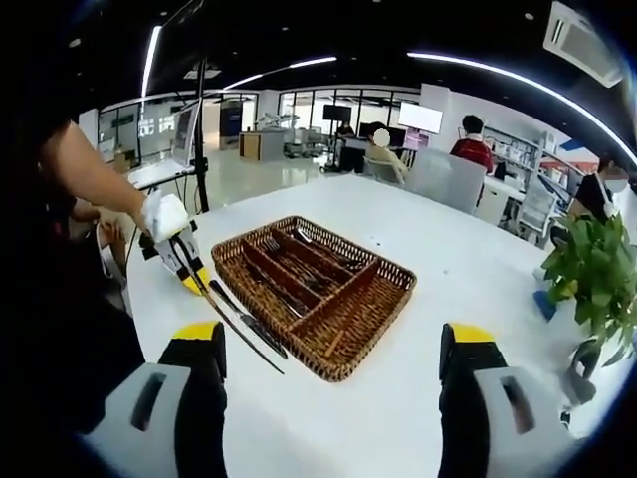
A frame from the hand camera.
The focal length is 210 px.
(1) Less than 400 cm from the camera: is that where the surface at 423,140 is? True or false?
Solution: true
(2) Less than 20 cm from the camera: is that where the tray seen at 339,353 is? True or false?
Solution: false
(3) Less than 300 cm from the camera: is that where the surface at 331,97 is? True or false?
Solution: false
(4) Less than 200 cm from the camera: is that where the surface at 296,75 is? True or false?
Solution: false
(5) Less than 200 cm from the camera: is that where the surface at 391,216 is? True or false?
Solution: true
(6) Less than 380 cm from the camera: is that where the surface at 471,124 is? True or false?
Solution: true
